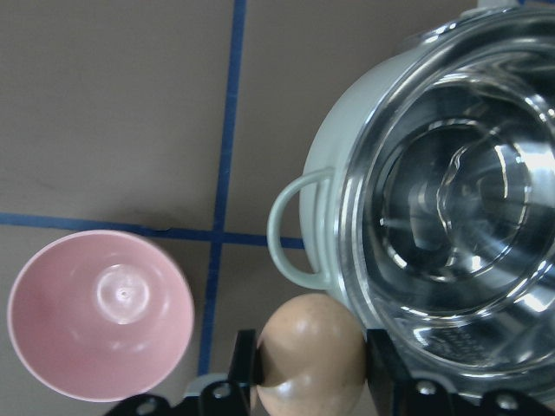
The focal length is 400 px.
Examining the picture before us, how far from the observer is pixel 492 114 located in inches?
12.22

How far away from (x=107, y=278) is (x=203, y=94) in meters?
0.17

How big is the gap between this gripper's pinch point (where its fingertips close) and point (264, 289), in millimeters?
204

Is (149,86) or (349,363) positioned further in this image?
(149,86)

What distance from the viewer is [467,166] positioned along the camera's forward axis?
0.33 meters

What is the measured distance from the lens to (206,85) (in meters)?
0.33

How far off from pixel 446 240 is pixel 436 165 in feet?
0.21

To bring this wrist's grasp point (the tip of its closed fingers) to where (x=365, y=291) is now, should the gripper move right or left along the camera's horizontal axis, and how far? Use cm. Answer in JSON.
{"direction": "right", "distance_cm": 3.8}

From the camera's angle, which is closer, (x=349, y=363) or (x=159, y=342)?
(x=349, y=363)

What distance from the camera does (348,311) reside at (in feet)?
0.50

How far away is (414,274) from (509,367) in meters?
0.09

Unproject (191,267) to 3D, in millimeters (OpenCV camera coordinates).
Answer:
(-79, 53, 352)

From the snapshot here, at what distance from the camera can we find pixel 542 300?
31.2cm

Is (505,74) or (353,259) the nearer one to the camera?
(353,259)

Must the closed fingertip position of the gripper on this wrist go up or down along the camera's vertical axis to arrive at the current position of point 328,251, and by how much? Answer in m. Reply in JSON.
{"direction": "up", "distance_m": 0.031}

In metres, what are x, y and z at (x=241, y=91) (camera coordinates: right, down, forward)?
(-0.033, -0.097, 0.336)

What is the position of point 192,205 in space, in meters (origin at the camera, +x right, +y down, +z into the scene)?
(-0.076, -0.001, 0.346)

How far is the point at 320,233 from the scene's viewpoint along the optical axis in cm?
26.0

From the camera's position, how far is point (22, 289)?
0.915ft

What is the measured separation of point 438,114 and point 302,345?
23.7cm

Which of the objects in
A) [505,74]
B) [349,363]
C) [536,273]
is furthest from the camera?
[536,273]

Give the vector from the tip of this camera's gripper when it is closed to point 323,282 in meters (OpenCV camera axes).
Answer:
(0.016, -0.009, 0.105)

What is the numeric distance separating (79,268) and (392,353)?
10.72 inches

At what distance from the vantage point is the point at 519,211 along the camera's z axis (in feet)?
1.09

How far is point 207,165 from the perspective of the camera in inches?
13.47

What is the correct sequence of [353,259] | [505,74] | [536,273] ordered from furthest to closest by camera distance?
[536,273] → [505,74] → [353,259]

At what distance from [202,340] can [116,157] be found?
177 millimetres
